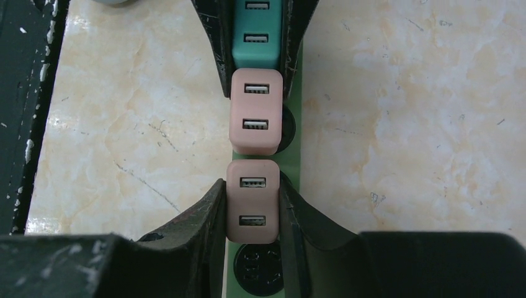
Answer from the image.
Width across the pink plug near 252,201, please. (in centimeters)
2.4 centimeters

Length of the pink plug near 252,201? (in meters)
0.039 meters

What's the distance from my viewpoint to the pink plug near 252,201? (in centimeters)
12.6 centimeters

